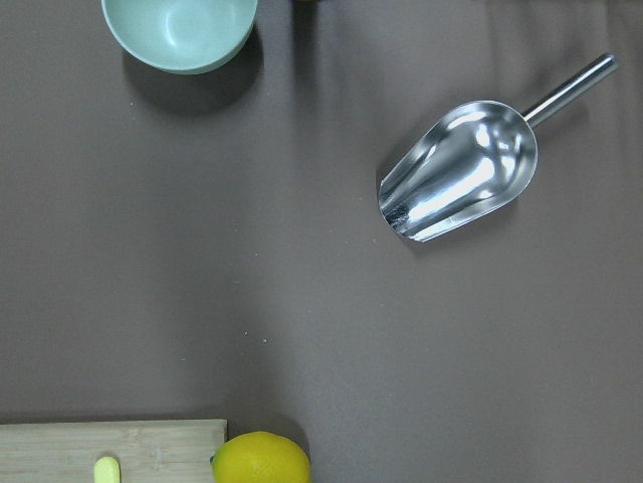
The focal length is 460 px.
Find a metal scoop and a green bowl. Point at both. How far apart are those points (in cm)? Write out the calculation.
Metal scoop: at (472, 163), depth ≈ 42.8 cm
Green bowl: at (175, 35), depth ≈ 44.4 cm
Gap across the image ≈ 30.6 cm
Depth gap = 44.4 - 42.8 = 1.6 cm
Total distance = √(gap across the image² + depth gap²) = √(30.6² + 1.6²) = 30.6 cm
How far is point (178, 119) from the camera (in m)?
0.451
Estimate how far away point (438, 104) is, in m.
0.456
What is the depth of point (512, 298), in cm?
45.3
